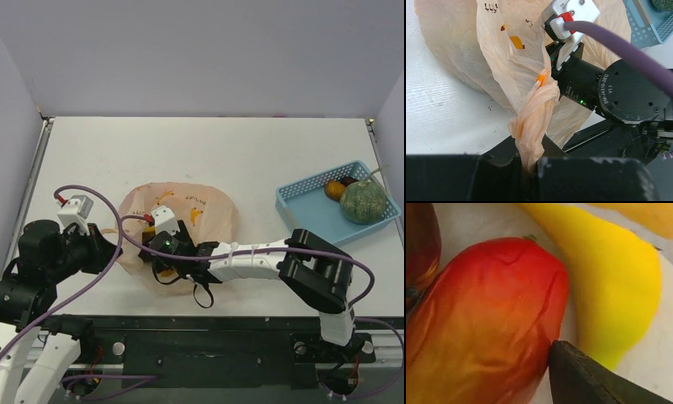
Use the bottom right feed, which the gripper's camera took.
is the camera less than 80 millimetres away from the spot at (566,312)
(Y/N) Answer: N
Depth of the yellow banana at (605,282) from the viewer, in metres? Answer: 0.164 metres.
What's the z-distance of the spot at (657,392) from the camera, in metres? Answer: Somewhere near 0.195 metres.
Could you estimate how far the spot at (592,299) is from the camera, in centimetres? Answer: Somewhere near 16.6 centimetres.
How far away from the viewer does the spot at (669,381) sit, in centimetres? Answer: 19.6 centimetres.
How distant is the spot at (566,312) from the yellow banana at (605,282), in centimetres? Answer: That's roughly 2.3 centimetres.
